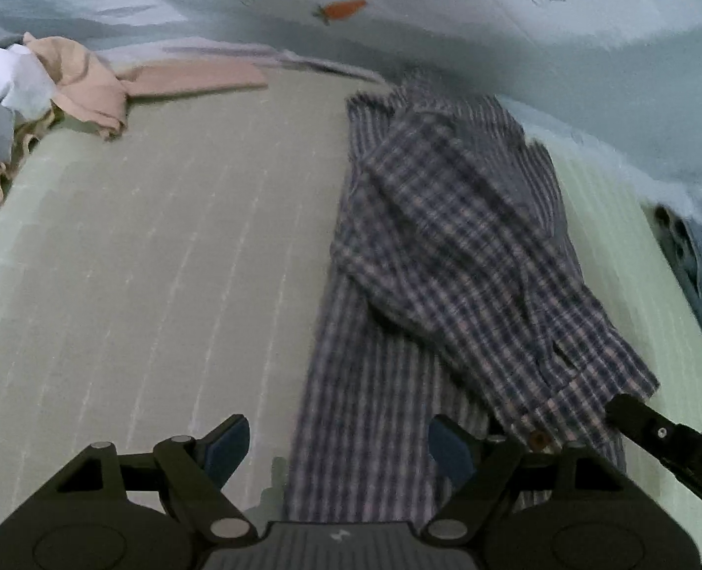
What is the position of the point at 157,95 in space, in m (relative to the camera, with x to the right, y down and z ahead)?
(-0.237, -0.246, 0.369)

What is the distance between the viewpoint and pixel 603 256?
38.4cm

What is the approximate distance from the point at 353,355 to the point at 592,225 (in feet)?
1.313

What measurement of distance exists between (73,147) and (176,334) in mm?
290

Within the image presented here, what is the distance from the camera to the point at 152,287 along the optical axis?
0.235 m

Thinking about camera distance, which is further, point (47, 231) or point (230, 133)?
point (230, 133)

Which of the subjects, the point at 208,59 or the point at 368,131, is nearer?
the point at 368,131

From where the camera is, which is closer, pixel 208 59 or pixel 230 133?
pixel 230 133

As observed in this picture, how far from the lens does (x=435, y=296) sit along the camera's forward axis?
0.244 m

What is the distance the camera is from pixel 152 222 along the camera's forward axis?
0.268m

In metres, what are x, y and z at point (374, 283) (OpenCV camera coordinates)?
(0.016, -0.001, 0.246)

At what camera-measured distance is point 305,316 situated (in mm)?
248

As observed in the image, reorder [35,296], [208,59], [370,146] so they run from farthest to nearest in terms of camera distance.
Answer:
[208,59] → [370,146] → [35,296]

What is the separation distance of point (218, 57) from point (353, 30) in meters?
0.204

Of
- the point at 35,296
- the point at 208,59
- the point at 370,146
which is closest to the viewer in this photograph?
the point at 35,296

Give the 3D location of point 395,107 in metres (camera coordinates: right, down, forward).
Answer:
(0.051, -0.203, 0.380)

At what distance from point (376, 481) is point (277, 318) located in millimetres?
124

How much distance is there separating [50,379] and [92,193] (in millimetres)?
182

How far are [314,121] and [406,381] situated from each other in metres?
0.310

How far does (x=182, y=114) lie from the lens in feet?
1.189

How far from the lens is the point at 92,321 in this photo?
0.210 m

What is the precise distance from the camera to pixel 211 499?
0.062 m

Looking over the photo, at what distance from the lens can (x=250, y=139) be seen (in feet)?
1.152
